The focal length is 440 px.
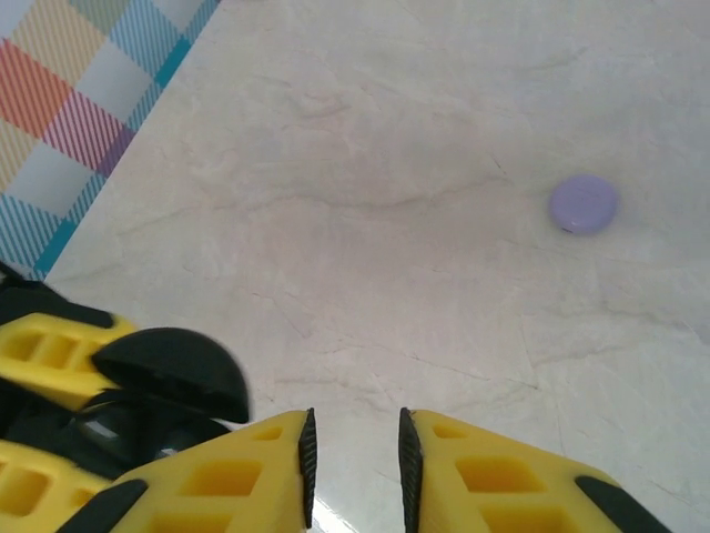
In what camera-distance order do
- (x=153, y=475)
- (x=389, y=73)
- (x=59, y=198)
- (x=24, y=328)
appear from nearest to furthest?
1. (x=153, y=475)
2. (x=24, y=328)
3. (x=389, y=73)
4. (x=59, y=198)

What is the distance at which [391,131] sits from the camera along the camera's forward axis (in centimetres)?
46.6

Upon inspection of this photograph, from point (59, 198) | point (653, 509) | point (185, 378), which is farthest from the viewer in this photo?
point (59, 198)

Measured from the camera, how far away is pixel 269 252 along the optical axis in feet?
1.567

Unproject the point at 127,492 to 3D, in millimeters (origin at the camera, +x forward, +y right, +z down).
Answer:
(60, -31, 31)

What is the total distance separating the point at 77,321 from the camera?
5.42 inches

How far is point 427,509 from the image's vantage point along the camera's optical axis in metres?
0.064

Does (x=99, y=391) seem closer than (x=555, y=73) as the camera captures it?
Yes

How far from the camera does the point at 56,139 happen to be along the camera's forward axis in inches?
24.29

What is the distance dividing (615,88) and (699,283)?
0.187 metres

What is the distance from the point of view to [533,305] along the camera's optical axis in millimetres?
355

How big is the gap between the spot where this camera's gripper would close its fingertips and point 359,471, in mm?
306

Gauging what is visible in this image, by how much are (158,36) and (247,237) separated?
0.416 meters

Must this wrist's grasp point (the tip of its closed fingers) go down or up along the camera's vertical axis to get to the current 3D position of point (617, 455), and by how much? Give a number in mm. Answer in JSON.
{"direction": "down", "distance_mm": 96}

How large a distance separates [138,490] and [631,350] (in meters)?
0.352

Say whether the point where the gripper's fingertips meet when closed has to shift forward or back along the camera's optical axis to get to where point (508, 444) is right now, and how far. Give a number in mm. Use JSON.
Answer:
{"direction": "back", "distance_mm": 21}

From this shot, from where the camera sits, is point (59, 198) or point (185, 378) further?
point (59, 198)

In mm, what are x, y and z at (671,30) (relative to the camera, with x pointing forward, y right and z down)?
(383, 285, -210)

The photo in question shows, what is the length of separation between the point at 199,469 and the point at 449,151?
16.11 inches

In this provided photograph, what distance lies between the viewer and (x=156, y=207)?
574mm

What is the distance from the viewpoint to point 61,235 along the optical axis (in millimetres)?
674

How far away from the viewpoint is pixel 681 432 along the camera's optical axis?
29.3 centimetres

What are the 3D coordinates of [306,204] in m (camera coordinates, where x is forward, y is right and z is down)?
(0.478, -0.047, -0.069)

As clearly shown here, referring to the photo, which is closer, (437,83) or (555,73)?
(555,73)

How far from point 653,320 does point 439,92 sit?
0.293 metres

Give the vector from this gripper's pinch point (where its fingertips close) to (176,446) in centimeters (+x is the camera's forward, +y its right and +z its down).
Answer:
(1.8, -4.6, 1.1)
